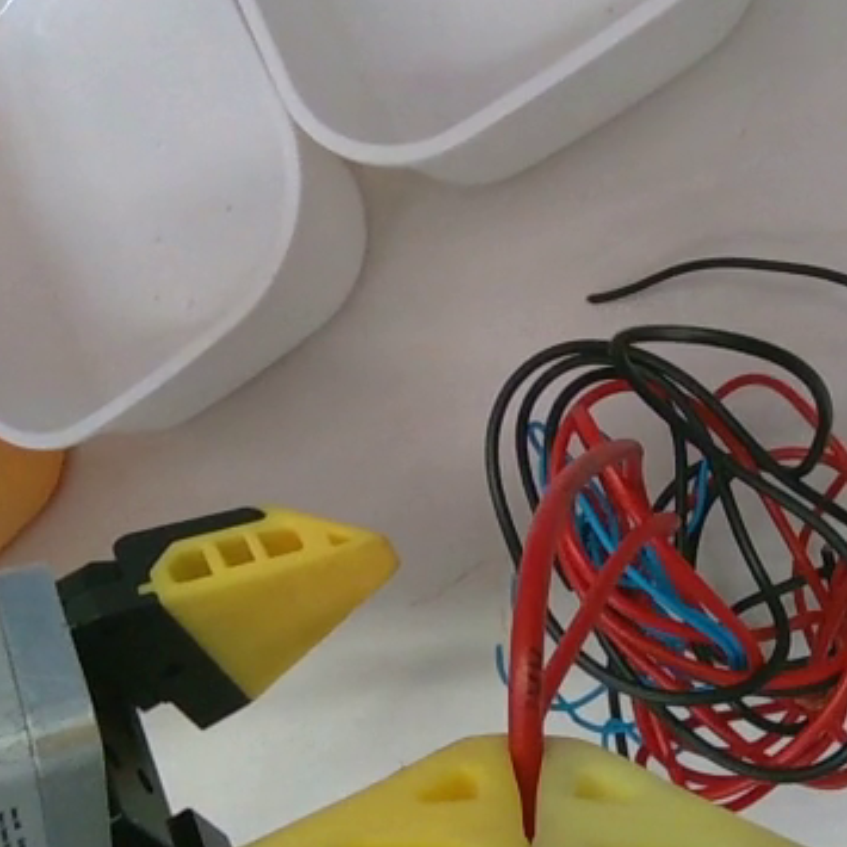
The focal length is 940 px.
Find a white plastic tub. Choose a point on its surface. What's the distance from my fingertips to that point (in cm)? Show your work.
Where the fingertips would meet: pixel (531, 791), depth ~ 9.4 cm
White plastic tub: pixel (452, 27), depth ~ 33.9 cm
Ahead = object depth - fingertip depth = 33.9 - 9.4 = 24.5 cm
Right of the fingertips ~ -2.5 cm
Down from the fingertips ~ -18.9 cm
Distance = sqrt(ahead**2 + right**2 + down**2) = sqrt(24.5**2 + (-2.5)**2 + (-18.9)**2) = 31.0 cm
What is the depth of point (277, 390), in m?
0.365
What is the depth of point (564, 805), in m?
0.076
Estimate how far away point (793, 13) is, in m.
0.298
